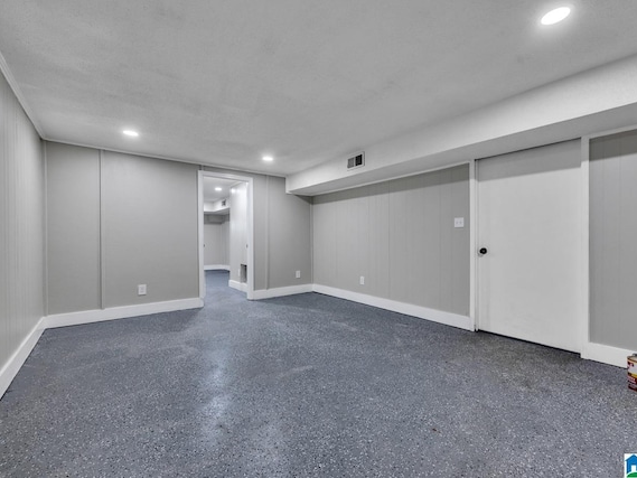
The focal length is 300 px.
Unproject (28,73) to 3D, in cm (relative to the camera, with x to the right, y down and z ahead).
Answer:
(-215, -123, 228)

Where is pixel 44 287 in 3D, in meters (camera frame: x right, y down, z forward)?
(-3.36, 0.59, 3.75)

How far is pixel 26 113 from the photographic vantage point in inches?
117

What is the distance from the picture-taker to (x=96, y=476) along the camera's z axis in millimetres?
1399

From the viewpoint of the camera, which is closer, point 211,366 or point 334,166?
point 211,366

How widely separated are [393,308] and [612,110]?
3.29 metres

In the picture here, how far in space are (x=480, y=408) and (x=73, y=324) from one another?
465 cm

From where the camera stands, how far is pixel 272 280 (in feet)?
18.4

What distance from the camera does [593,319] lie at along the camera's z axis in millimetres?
2573

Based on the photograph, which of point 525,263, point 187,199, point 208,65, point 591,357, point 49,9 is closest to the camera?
point 49,9

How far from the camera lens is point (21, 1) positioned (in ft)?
5.23

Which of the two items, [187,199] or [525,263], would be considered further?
[187,199]

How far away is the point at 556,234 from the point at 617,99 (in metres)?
1.29

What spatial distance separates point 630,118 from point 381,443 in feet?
9.73

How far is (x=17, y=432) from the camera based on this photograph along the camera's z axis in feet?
5.68

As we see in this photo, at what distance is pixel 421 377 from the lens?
2.30 m

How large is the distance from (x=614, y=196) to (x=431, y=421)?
2492 millimetres

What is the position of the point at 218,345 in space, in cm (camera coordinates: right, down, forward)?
(-103, 111, 311)

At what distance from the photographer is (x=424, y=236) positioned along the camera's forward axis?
406cm

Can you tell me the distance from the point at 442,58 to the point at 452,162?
1.83m

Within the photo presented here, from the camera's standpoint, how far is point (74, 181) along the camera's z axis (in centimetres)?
397

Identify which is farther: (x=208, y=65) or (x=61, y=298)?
(x=61, y=298)

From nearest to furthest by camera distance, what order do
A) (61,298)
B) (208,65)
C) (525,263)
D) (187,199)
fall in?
(208,65) → (525,263) → (61,298) → (187,199)
